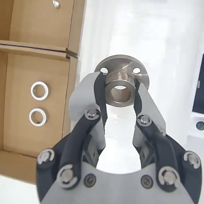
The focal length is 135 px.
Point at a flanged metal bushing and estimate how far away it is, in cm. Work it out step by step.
Location: (123, 71)
Endpoints: (105, 86), (146, 71)
Apparent size = sqrt((146 - 105)**2 + (86 - 71)**2) = 44 px
Real size ~ 4.1 cm
Distance = focal length * real size / apparent size = 135 * 4.1 / 44 = 12.6 cm
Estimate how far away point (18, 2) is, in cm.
34.7
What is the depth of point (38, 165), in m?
0.068
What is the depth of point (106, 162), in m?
0.364
